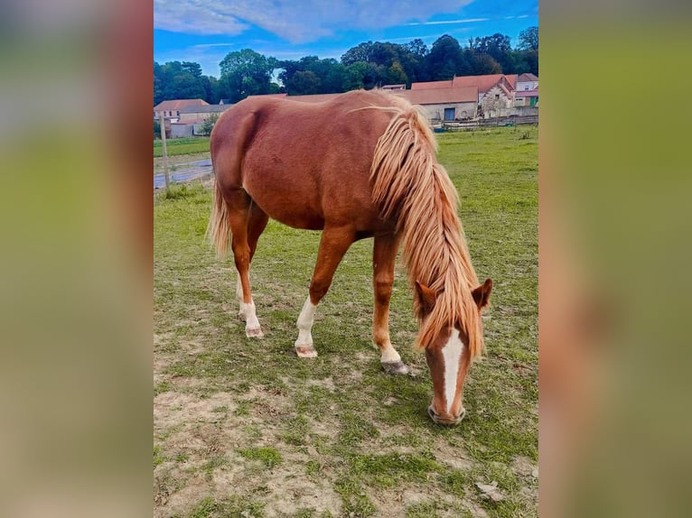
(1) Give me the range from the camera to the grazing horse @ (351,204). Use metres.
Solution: 2.69
